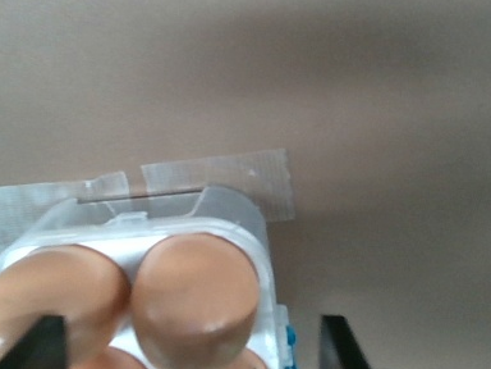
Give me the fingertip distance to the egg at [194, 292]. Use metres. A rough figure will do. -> 0.02
